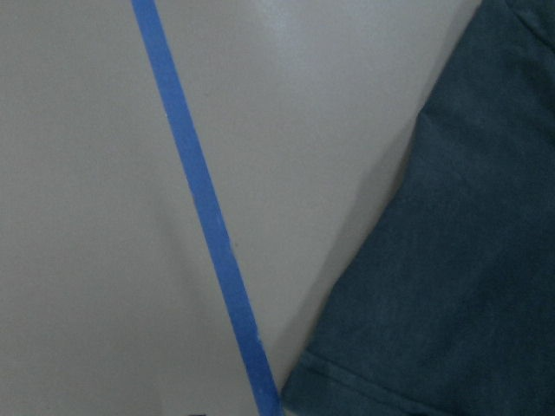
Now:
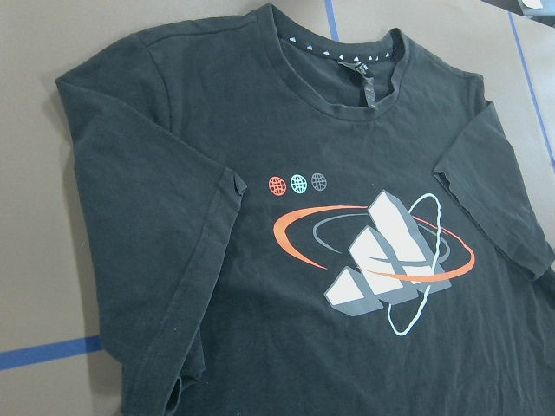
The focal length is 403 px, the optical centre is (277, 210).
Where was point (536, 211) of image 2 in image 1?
out of view
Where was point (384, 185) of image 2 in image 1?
out of view
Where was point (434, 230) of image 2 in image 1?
out of view
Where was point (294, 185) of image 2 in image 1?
out of view
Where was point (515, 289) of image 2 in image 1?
out of view
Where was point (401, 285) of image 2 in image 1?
out of view
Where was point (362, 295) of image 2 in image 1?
out of view
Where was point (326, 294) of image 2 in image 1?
out of view
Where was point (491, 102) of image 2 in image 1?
out of view
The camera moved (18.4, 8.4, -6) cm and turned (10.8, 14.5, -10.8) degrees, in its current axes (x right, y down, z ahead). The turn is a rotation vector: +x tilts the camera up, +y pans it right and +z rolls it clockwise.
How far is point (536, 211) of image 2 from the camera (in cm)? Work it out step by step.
In image 1: out of view, so can't triangulate
Estimated depth ≈ 55.6 cm
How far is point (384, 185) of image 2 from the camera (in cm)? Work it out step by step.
In image 1: out of view, so can't triangulate
Estimated depth ≈ 42.3 cm
